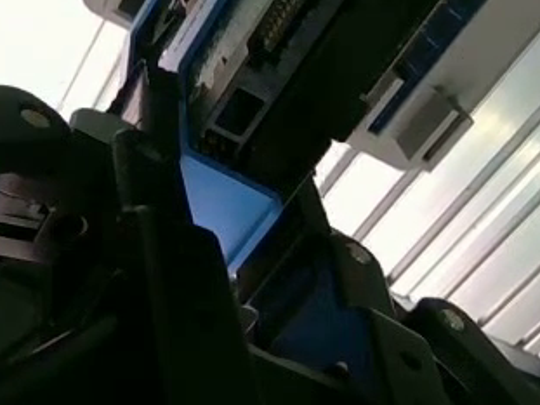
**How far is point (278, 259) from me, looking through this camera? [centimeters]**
About 14.0 cm from the camera.

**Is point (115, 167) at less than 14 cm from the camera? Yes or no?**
yes

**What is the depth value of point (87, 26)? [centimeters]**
I'd say 33.3 cm.

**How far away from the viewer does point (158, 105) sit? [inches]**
It's about 5.4 in away.

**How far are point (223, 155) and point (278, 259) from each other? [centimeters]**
About 2.4 cm, straight-line.

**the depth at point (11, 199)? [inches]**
Roughly 4.1 in from the viewpoint.

